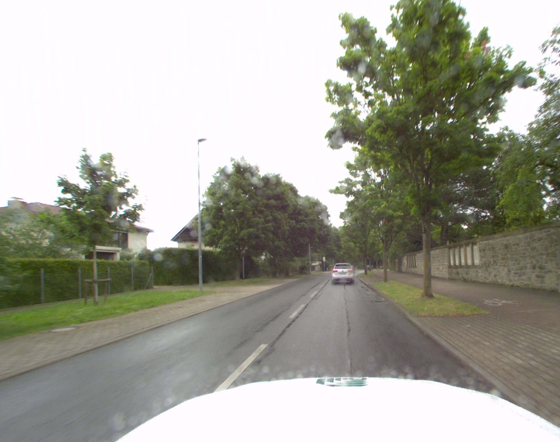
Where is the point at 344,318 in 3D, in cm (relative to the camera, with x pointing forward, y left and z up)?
(835, -186, -272)

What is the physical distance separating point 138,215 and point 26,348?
8.77m

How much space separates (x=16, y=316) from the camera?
11277mm

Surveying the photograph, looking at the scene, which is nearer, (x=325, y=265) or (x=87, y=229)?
(x=87, y=229)

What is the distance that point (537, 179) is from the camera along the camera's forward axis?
10704 mm

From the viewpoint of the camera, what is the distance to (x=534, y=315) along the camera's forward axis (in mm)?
6139

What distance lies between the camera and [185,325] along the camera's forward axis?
854 centimetres

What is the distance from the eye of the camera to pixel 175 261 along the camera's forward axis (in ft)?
84.6

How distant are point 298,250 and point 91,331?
99.9 feet

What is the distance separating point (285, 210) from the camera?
2857 cm

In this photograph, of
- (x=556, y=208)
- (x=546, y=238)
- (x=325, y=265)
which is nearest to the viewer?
(x=546, y=238)

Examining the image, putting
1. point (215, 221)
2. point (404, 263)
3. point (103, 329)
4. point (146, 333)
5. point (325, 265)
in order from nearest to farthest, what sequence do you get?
point (146, 333), point (103, 329), point (215, 221), point (404, 263), point (325, 265)

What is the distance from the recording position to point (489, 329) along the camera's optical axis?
17.9 feet

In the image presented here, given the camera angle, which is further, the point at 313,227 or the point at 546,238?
the point at 313,227

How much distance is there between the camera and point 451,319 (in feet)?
22.6

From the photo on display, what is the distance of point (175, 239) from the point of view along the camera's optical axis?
52.1 m

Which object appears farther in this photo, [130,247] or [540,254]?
[130,247]

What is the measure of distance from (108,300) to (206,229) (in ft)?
35.3

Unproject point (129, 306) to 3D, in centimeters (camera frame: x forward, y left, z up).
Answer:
(1245, 542, -320)

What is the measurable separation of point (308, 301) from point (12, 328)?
28.1 feet

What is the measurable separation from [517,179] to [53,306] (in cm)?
1908

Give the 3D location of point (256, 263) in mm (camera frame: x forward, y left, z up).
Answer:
(42358, 2751, -5673)

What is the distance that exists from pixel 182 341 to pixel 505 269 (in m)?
13.2
